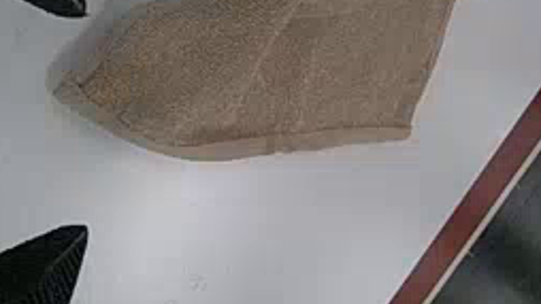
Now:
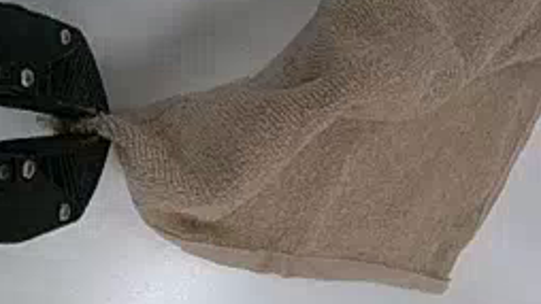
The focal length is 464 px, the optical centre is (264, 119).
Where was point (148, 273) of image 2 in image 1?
[183, 173]
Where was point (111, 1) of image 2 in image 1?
out of view
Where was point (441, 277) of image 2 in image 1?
[405, 125]
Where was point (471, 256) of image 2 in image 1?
[426, 104]
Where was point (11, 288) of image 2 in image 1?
[89, 206]
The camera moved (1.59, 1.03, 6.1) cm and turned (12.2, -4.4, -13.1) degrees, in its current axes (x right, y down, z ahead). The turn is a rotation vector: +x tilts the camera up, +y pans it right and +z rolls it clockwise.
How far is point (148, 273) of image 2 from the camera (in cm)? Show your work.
Same point in image 1: (183, 173)
Lens distortion: small
With the camera's turn undone = (183, 173) rotated by (-12.2, 4.4, 13.1) degrees = (194, 258)
Disparity in x = 194 - 148 = 46 px
Pixels from centre = 194 - 264 = -70 px
Depth = (focal length * move right - pixels from centre * move ahead) / disparity = (464 * 1.59 - (-70) * 6.1) / 46 = (737.76 - (-427)) / 46 = 1164.76 / 46 = 25.3 cm
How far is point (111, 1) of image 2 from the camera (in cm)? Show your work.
Same point in image 1: out of view, so can't triangulate
Depth by eye ≈ 19.6 cm
